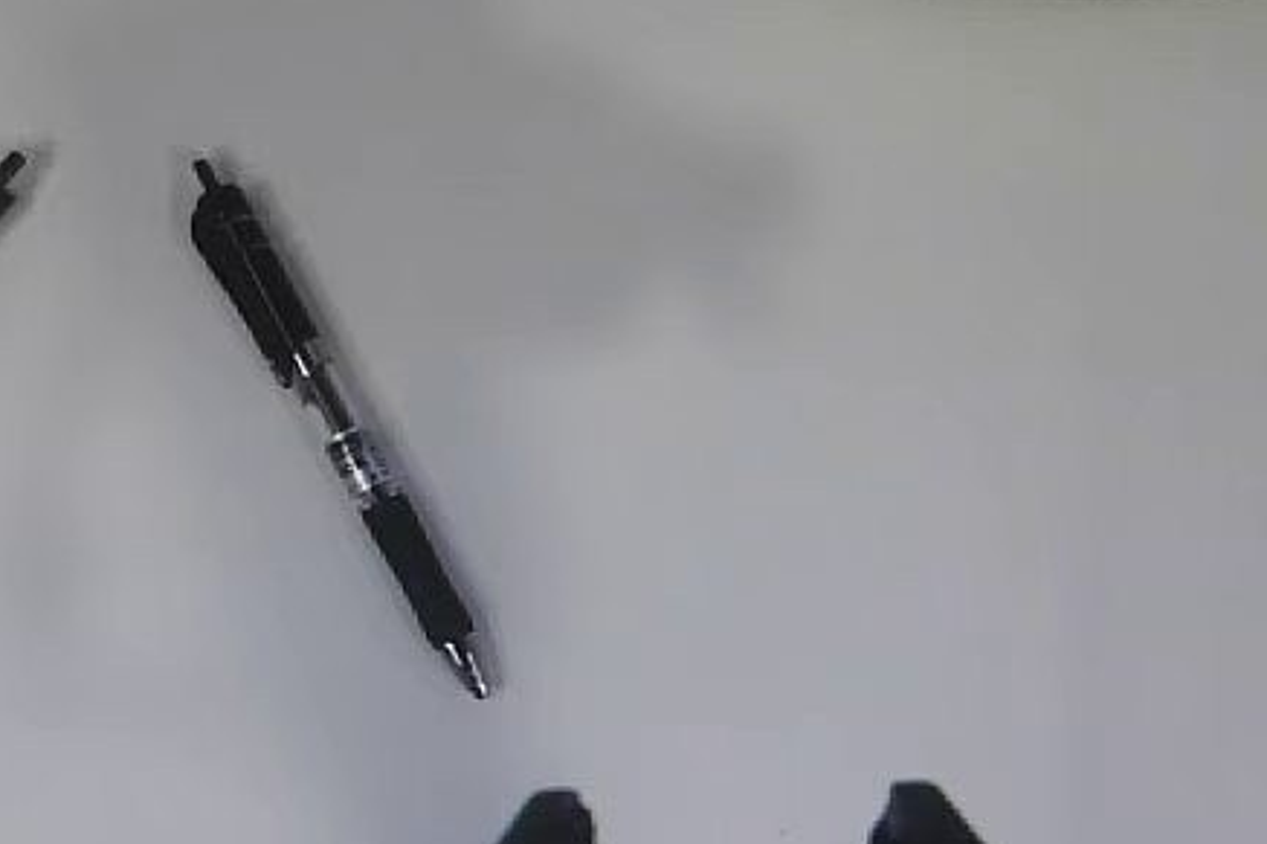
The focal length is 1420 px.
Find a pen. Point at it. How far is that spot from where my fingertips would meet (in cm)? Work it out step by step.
Where the fingertips would meet: pixel (724, 829), depth: about 12.1 cm
Pen: pixel (227, 230), depth: about 34.3 cm
Forward = object depth - fingertip depth = 34.3 - 12.1 = 22.2 cm
Right of the fingertips: about -12.1 cm
Down from the fingertips: about -9.7 cm
Straight-line distance = sqrt(forward^2 + right^2 + down^2) = sqrt(22.2^2 + (-12.1)^2 + (-9.7)^2) = 27.1 cm
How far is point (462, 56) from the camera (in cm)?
35.5
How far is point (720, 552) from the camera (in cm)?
35.6
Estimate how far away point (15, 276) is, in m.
0.349
